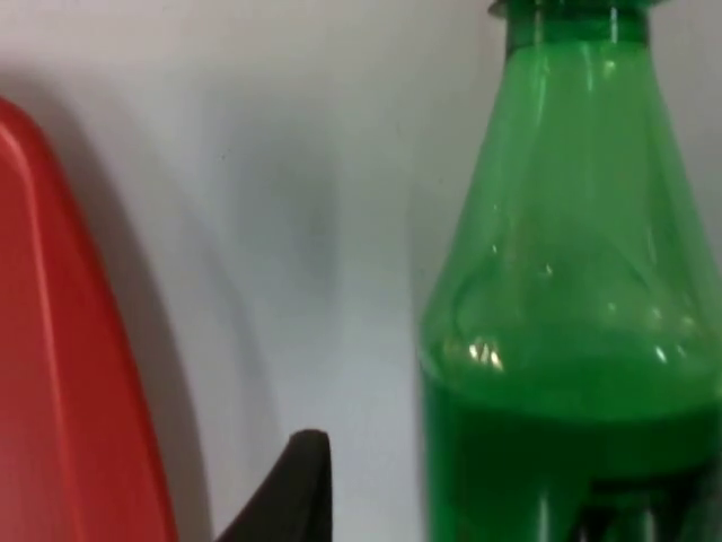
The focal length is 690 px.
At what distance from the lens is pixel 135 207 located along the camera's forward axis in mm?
171

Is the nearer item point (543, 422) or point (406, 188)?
point (543, 422)

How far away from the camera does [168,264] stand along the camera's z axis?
17.3 centimetres

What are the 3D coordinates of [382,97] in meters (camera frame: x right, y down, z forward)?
(0.006, -0.046, 0.162)

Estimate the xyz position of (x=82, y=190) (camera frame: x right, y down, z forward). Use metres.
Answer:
(-0.068, -0.025, 0.171)

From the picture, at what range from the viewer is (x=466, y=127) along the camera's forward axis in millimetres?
162

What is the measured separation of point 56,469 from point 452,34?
14.7 centimetres

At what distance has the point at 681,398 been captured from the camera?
110mm

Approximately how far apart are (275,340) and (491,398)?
0.072 meters

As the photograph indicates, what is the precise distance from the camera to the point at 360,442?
0.176m

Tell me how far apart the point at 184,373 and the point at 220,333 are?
0.56 inches

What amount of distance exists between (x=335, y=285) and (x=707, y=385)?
0.086 metres

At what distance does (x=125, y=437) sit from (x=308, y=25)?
0.107 metres

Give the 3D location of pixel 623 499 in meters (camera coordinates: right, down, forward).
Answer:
(0.042, 0.033, 0.110)

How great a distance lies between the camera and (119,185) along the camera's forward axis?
17.0 cm

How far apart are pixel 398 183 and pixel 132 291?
7.2cm

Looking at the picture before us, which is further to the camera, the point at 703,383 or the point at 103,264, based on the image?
the point at 103,264

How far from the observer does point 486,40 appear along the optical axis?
0.159 m

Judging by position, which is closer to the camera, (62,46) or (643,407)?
(643,407)

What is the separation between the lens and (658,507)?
0.111 m

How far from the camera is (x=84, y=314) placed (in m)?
0.162
